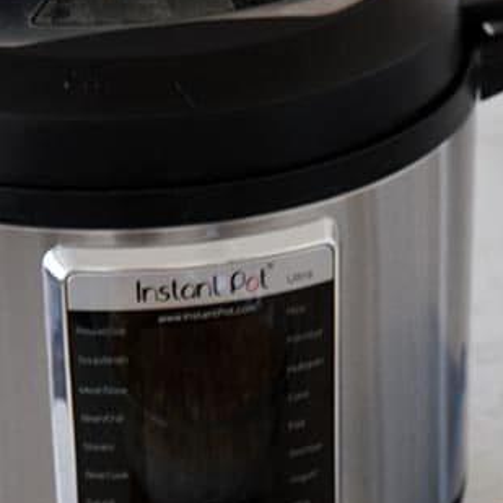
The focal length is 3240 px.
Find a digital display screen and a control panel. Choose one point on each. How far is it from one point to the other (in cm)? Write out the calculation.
Digital display screen: at (202, 415), depth ≈ 120.4 cm
Control panel: at (196, 425), depth ≈ 120.7 cm
Gap in the image plane ≈ 0.4 cm
Depth gap = 120.7 − 120.4 = 0.3 cm
Total distance = √(gap in the image plane² + depth gap²) = √(0.4² + 0.3²) = 0.5 cm
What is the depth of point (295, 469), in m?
1.237
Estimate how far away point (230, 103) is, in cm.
114.2
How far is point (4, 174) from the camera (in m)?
1.144
